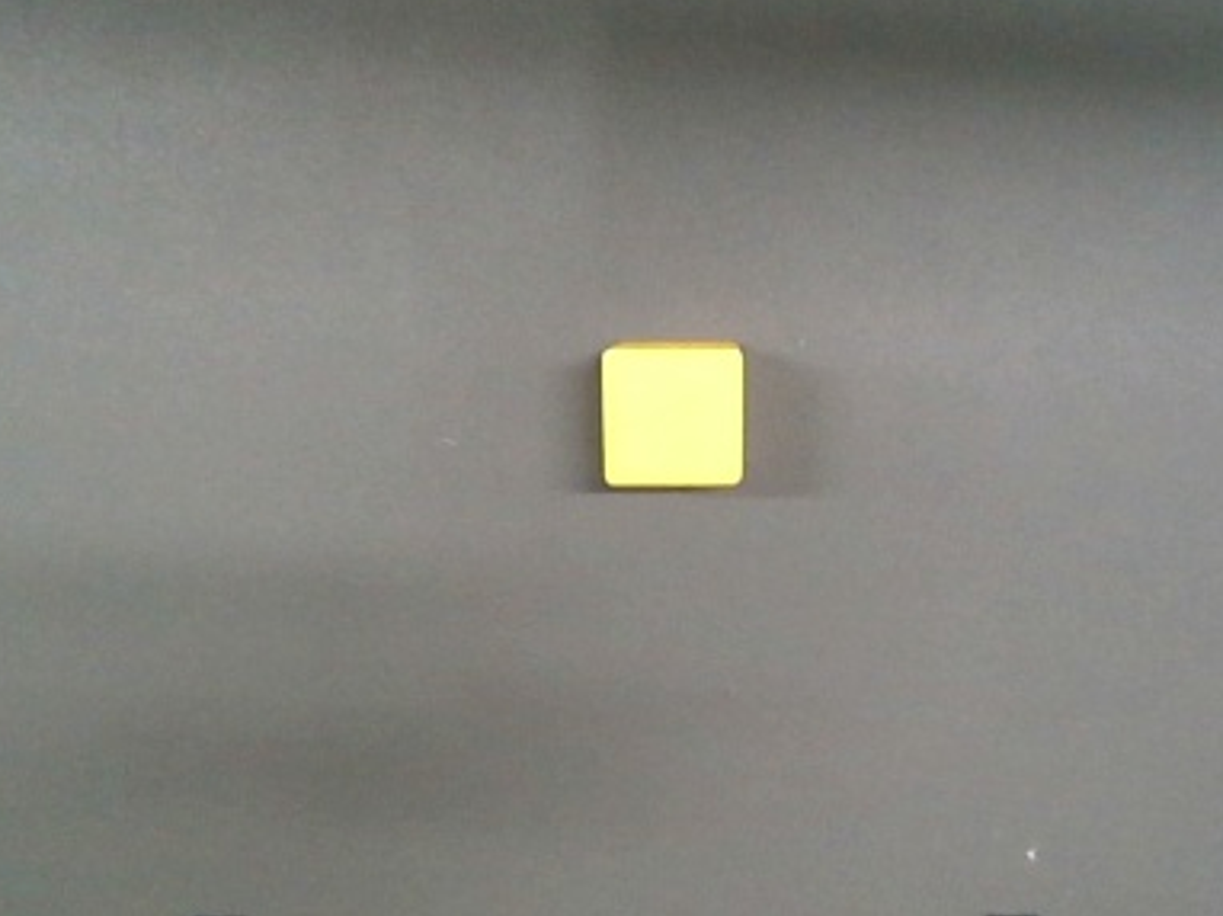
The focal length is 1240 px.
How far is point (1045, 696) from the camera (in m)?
0.518
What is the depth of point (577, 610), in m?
0.515
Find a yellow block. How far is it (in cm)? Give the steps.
Pixel: (670, 392)
Endpoints: (672, 344), (672, 485)
Size in pixels = 485 − 344 = 141 px
Physical size ≈ 5.1 cm
Distance from the camera = focal length × physical size ÷ size in pixels = 1240 × 5.1 ÷ 141 = 44.9 cm
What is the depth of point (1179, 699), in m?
0.518
